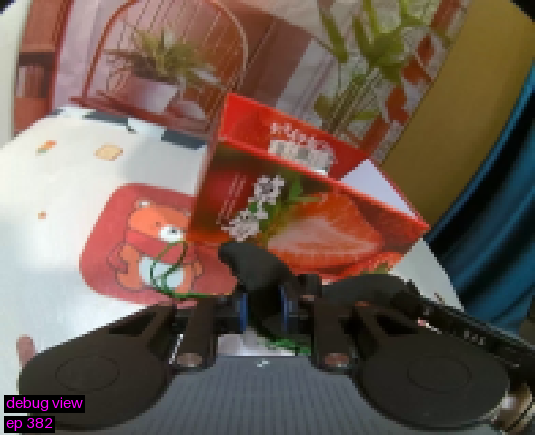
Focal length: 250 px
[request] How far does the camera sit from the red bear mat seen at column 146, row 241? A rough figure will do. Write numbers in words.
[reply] Twenty-five centimetres.
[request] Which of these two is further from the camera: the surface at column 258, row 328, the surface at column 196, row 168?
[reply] The surface at column 196, row 168.
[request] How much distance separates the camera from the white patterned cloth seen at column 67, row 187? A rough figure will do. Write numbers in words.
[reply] Twenty-five centimetres.
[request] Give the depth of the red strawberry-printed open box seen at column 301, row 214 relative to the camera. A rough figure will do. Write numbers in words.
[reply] Twenty-six centimetres.
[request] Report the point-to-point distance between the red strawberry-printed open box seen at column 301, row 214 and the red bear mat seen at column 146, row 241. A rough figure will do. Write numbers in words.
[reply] Seventeen centimetres.
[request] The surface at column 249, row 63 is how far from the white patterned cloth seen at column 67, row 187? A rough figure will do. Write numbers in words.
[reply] Fifty centimetres.
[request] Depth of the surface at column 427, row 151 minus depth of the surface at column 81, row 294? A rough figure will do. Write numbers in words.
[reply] Forty-eight centimetres.
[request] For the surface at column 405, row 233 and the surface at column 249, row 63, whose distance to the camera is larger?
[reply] The surface at column 249, row 63.
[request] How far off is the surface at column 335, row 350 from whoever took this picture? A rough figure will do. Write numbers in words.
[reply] Six centimetres.
